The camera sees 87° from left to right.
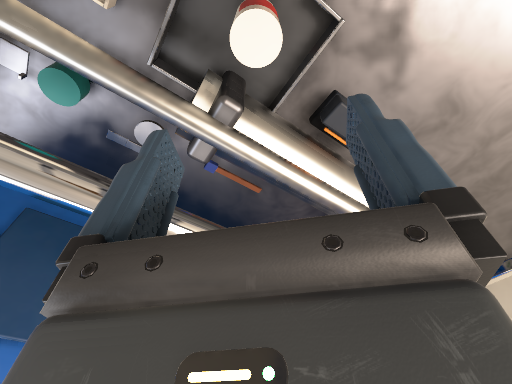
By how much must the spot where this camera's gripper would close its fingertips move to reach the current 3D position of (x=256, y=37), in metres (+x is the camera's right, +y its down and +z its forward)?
(-0.001, -0.126, 0.125)

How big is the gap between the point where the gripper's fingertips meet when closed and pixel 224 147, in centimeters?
19.7

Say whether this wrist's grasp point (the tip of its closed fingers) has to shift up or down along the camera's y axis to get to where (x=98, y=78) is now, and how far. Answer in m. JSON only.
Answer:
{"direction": "up", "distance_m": 0.088}

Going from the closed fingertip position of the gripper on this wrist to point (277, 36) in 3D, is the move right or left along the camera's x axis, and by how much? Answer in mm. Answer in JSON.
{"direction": "right", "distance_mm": 21}

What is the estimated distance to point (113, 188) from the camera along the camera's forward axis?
0.113 meters

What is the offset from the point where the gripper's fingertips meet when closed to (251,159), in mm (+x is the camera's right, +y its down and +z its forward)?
(-7, -11, 203)

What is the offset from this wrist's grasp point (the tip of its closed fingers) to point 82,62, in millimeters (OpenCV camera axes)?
(-176, -100, 124)

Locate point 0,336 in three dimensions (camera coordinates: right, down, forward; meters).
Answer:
(-0.339, 0.192, 0.361)

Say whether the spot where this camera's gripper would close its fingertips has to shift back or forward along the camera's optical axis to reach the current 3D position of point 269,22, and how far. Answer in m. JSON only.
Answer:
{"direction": "forward", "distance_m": 0.116}

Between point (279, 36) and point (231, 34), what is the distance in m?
0.048

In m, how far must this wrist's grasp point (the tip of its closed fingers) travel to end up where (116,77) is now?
0.220

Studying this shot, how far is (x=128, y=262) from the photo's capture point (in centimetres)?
6.9

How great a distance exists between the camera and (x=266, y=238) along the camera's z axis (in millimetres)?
66

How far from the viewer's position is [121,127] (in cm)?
45.3

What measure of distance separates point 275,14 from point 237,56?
0.195 ft

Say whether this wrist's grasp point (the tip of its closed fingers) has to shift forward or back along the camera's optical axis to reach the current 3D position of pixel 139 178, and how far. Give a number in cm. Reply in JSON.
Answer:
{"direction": "back", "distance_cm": 3.5}

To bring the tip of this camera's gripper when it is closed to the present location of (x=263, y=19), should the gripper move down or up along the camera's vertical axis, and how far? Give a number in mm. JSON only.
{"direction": "up", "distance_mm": 137}

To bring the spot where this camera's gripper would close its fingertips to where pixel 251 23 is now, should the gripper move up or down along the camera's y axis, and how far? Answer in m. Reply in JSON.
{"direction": "up", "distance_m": 0.135}

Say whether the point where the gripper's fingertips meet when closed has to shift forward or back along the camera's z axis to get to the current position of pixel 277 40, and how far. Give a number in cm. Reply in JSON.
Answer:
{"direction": "forward", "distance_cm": 12.7}

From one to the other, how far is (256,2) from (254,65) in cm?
6.1
